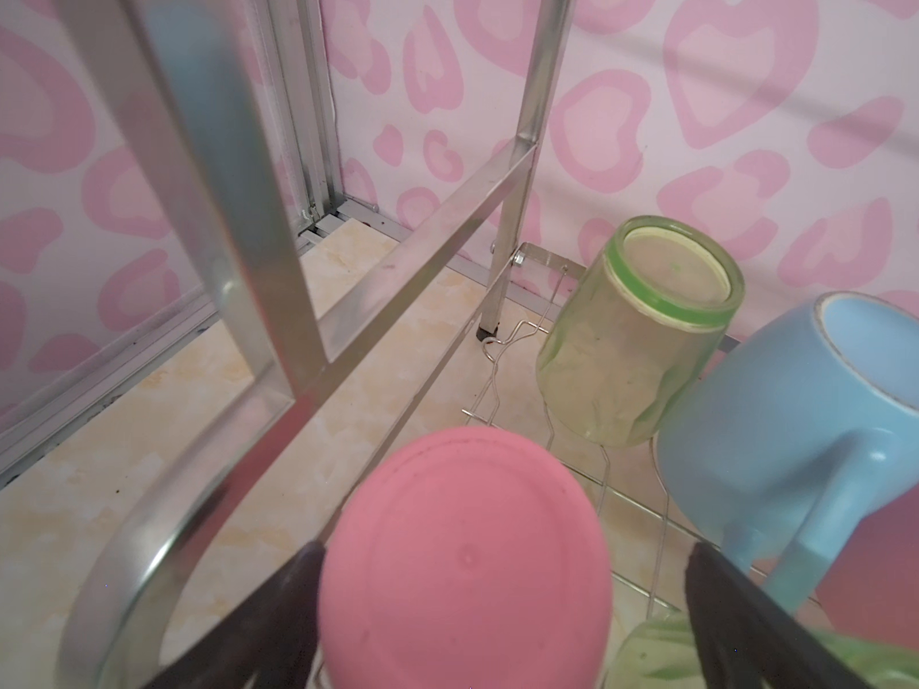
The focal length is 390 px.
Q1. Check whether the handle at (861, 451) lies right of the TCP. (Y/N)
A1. Y

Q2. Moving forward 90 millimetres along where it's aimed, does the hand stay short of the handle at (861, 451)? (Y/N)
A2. N

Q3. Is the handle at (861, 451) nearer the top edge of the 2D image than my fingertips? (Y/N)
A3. Y

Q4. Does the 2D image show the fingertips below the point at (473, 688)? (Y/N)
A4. N

